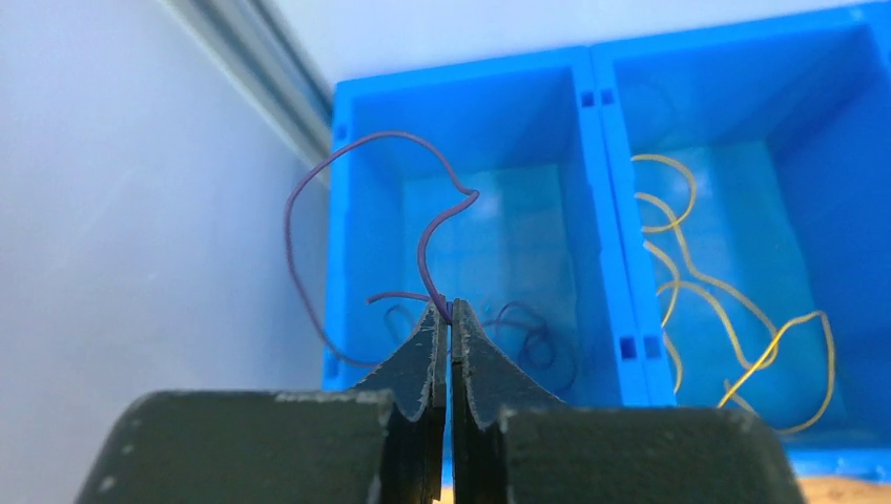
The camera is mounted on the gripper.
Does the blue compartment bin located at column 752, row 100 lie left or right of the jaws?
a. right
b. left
a
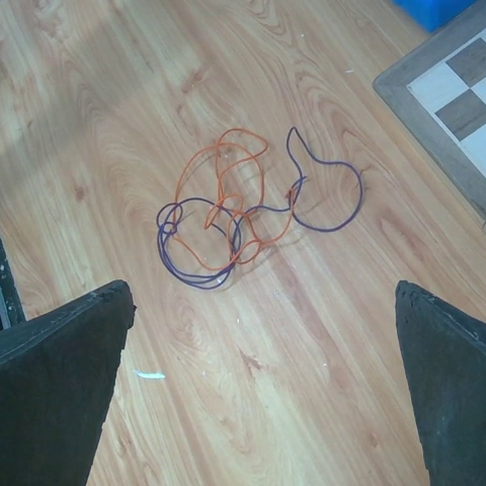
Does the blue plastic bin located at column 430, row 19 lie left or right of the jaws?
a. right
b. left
a
